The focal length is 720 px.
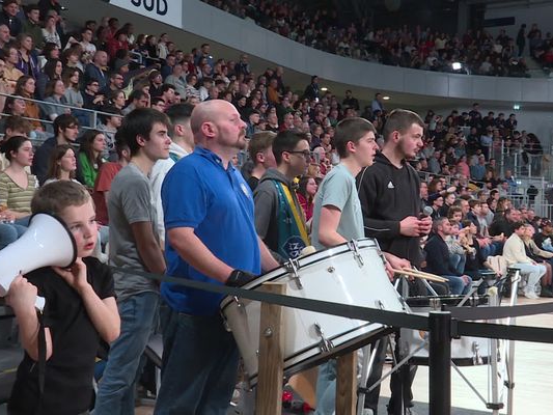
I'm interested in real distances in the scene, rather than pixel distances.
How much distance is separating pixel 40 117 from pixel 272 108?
6527 millimetres

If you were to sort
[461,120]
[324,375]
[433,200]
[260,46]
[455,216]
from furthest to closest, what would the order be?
[461,120] > [260,46] > [433,200] > [455,216] > [324,375]

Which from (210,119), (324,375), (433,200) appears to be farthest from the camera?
(433,200)

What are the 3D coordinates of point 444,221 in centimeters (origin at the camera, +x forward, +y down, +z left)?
(942, 18, -221)

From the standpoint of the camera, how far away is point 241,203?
114 inches

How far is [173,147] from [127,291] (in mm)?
945

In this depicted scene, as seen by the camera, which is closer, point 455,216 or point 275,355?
point 275,355

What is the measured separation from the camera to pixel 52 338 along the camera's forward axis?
2.32m

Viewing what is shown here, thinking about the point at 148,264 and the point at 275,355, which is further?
the point at 148,264

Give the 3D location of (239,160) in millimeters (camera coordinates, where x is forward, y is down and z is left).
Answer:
(10903, -716, 566)

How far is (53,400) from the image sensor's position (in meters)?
2.31

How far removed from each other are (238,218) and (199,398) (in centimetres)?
70

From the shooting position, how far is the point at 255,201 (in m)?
4.19

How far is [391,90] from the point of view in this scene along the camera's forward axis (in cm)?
2504

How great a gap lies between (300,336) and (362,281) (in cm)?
36

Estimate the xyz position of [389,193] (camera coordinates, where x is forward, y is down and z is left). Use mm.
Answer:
(3997, -78, -631)

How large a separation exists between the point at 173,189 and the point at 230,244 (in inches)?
11.9

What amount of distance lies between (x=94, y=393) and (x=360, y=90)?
74.4 feet

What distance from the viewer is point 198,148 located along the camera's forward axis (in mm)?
2916

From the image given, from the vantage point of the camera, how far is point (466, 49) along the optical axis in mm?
27684

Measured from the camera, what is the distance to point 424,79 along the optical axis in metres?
25.6

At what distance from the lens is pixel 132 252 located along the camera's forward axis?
134 inches

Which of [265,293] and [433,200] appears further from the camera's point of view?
[433,200]
